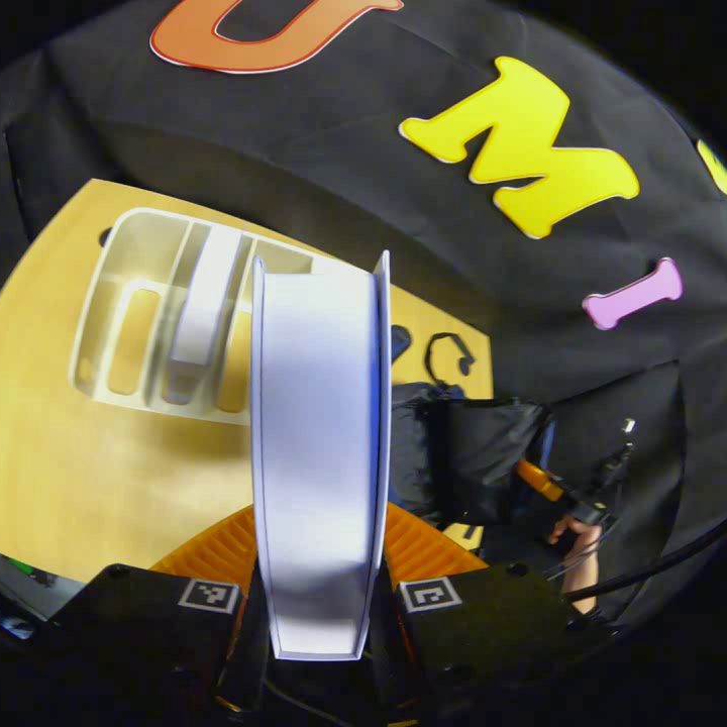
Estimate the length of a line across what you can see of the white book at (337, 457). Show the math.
True size ≈ 4.3 cm
Opposite edges: (252, 457), (388, 457)
Size in pixels = 388 − 252 = 136 px
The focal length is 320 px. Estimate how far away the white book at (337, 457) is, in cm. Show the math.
Distance = focal length × true size ÷ size in pixels = 320 × 4.3 ÷ 136 = 10.1 cm
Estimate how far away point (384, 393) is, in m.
0.098
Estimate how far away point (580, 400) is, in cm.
66.7
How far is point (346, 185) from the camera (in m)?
0.422
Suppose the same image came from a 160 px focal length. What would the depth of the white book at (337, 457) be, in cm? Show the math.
Distance = focal length × true size ÷ size in pixels = 160 × 4.3 ÷ 136 = 5.1 cm
